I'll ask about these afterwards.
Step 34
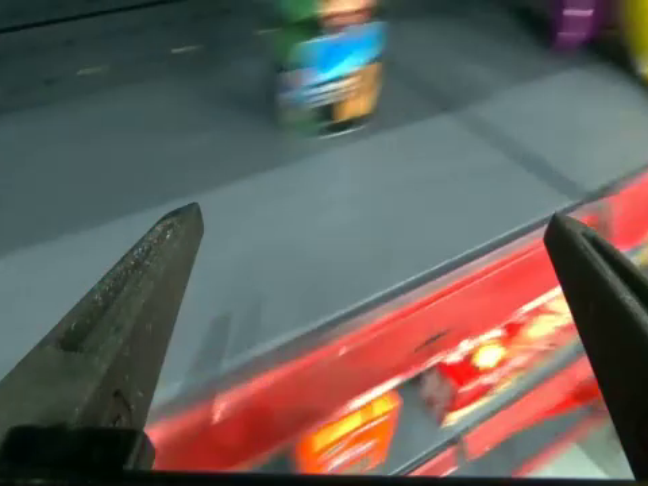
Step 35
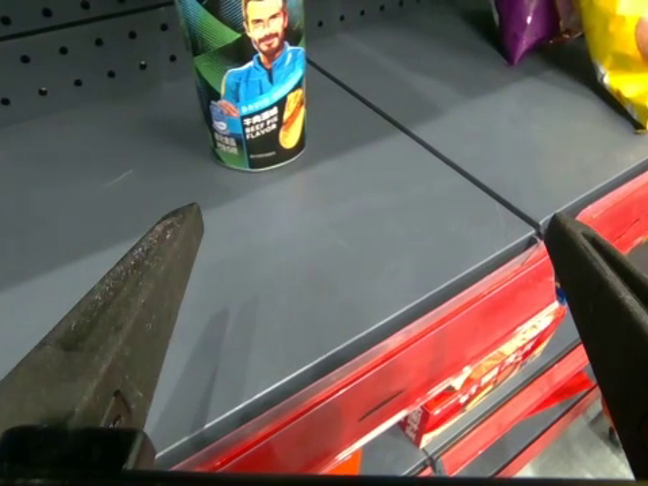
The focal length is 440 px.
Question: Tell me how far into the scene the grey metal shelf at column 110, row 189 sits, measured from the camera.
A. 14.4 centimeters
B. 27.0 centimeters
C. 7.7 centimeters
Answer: B

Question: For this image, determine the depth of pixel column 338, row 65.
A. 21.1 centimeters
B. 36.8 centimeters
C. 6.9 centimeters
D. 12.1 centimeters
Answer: B

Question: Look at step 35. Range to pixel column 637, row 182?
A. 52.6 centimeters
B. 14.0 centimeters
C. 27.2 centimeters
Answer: C

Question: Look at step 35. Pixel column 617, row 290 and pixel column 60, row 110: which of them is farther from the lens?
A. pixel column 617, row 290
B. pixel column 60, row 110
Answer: B

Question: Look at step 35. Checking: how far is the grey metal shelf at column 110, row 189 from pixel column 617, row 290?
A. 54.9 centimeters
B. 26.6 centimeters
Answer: B

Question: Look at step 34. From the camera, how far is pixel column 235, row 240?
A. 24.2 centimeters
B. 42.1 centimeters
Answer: A

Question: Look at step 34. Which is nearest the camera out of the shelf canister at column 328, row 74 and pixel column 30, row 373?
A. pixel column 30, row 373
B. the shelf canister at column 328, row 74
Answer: A

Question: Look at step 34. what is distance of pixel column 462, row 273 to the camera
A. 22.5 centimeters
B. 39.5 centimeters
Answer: A

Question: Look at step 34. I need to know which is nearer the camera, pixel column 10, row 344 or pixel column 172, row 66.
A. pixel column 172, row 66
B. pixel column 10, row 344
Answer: B

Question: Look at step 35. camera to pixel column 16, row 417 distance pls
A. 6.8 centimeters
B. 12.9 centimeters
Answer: A

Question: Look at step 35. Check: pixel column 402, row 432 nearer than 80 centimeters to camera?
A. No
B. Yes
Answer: B

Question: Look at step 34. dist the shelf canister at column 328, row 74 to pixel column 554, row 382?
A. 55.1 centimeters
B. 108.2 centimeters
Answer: A

